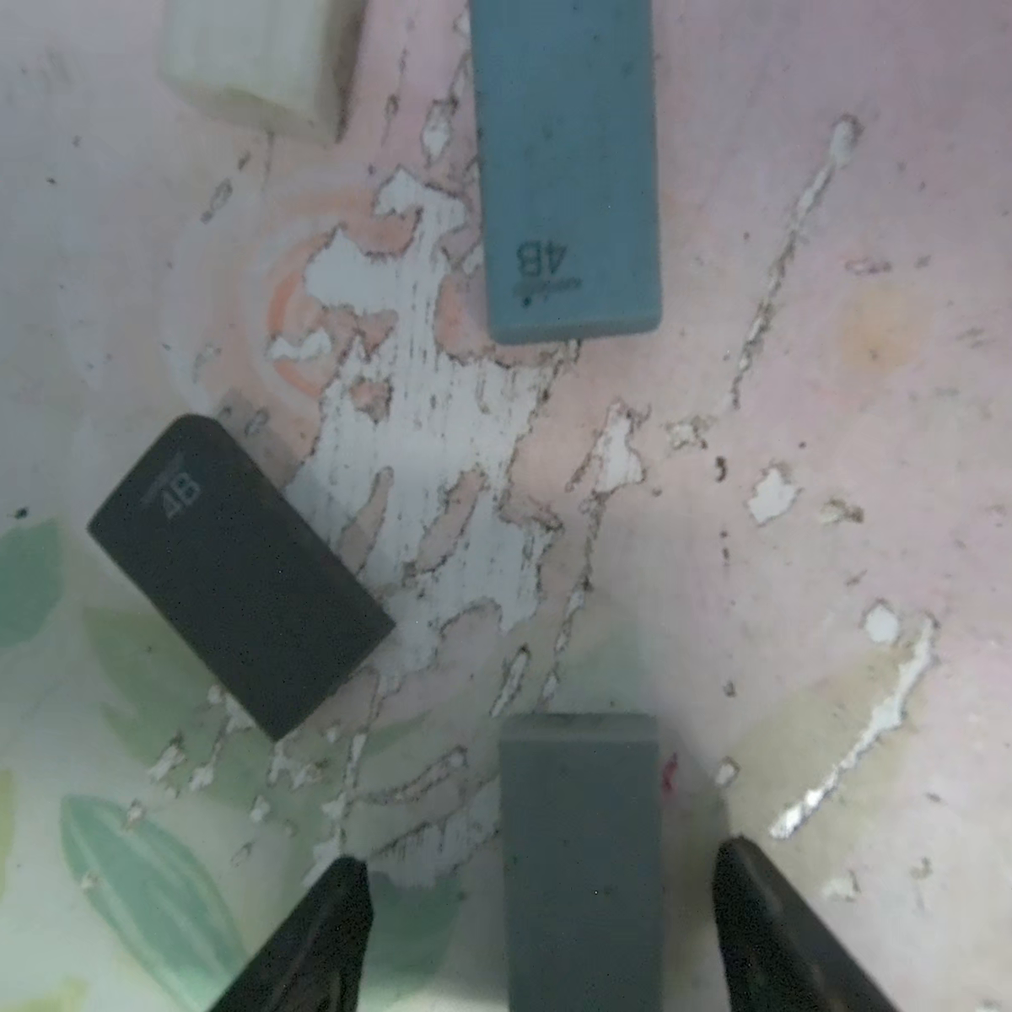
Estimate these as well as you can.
1. How long is the black eraser @ (194, 524) from one end to the other?
43 mm
2. How wide is the black eraser @ (194, 524) where the fingers would close on it?
25 mm
